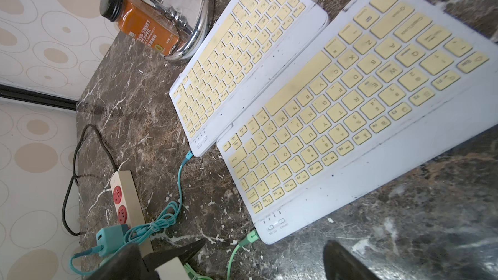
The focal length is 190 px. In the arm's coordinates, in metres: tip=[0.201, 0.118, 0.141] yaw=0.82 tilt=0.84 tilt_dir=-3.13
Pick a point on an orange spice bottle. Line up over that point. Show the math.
Orange spice bottle: at (139, 20)
Spot straight below the gripper: (306, 207)
Offset right in the picture ≈ -0.201 m
Offset up in the picture ≈ 0.235 m
Picture right, in the arm's axes = (cos(yaw), sin(yaw)) = (cos(0.82), sin(0.82)) = (0.682, 0.731)
Picture up, in the arm's axes = (-sin(yaw), cos(yaw)) = (-0.731, 0.682)
Move = offset right × picture right + offset up × picture up = -0.201 × (0.682, 0.731) + 0.235 × (-0.731, 0.682) = (-0.309, 0.013) m
Target = tip + move = (0.201, 0.118) + (-0.309, 0.013) = (-0.108, 0.131) m
Length of the move = √((-0.309)² + 0.013²) = 0.309 m
Lined up before the move (within 0.02 m)? 0.309 ≥ 0.02, so no
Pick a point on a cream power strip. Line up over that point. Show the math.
Cream power strip: at (122, 185)
Spot straight below the gripper: (306, 207)
Offset right in the picture ≈ -0.379 m
Offset up in the picture ≈ -0.003 m
Picture right, in the arm's axes = (cos(yaw), sin(yaw)) = (cos(0.82), sin(0.82)) = (0.682, 0.731)
Picture up, in the arm's axes = (-sin(yaw), cos(yaw)) = (-0.731, 0.682)
Move = offset right × picture right + offset up × picture up = -0.379 × (0.682, 0.731) + (-0.003) × (-0.731, 0.682) = (-0.256, -0.279) m
Target = tip + move = (0.201, 0.118) + (-0.256, -0.279) = (-0.055, -0.161) m
Length of the move = √((-0.256)² + (-0.279)²) = 0.379 m
Lined up before the move (within 0.02 m)? 0.379 ≥ 0.02, so no
